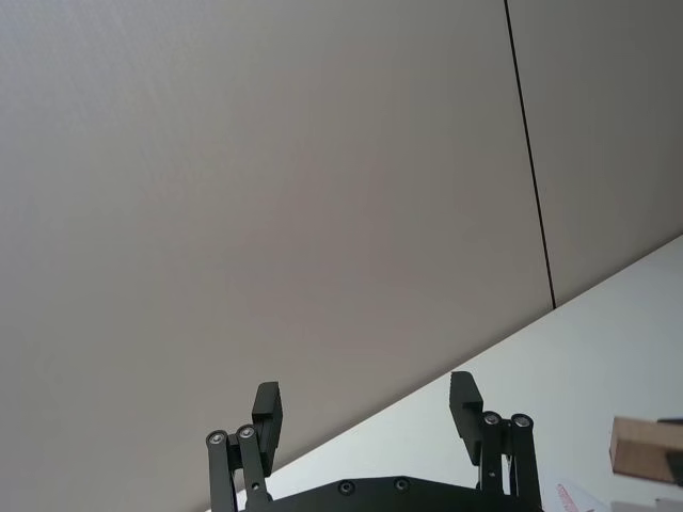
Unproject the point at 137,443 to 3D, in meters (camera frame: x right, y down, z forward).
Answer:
(-0.169, 0.154, 0.346)

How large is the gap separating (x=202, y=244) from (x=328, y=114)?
0.16 m

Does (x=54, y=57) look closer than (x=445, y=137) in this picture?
Yes

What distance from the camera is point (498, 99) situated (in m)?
0.46

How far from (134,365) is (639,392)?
1.345 feet

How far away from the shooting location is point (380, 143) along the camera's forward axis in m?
0.40

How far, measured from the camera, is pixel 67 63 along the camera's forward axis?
28.4cm

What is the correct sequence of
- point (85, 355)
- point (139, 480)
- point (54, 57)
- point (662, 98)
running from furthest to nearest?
point (662, 98)
point (139, 480)
point (85, 355)
point (54, 57)

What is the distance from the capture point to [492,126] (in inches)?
18.25

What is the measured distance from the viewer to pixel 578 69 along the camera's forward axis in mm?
516

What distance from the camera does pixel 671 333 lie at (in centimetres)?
38.9

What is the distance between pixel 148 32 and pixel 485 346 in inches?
18.27

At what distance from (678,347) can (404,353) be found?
0.812 feet

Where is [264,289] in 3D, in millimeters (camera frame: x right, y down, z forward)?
(-67, 28, 370)

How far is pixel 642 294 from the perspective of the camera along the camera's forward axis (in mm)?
447

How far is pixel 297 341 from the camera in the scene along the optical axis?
0.39 m

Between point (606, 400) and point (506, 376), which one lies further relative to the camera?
point (506, 376)

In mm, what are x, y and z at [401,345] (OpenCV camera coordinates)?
(65, 93, 449)

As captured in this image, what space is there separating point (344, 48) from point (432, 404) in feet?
1.08

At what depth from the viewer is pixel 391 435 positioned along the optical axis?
0.36m

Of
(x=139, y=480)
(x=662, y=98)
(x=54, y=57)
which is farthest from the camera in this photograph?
(x=662, y=98)

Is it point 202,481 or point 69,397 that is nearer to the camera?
point 69,397

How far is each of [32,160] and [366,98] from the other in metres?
0.27
